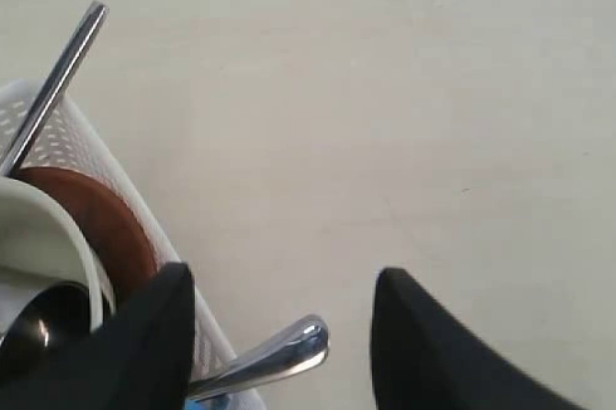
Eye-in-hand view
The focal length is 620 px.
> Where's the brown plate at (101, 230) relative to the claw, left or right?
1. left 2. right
1.
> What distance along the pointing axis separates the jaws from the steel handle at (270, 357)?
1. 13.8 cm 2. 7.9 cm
2.
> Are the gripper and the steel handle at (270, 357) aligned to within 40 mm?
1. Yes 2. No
2.
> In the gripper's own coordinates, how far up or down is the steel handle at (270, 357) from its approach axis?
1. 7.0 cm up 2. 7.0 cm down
2.
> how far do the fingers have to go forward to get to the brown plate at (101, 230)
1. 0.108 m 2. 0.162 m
2.
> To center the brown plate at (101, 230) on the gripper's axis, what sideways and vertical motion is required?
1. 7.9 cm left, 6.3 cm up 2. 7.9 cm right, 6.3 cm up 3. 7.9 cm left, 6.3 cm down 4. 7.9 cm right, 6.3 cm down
3.
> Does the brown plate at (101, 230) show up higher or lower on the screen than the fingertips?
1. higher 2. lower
1.
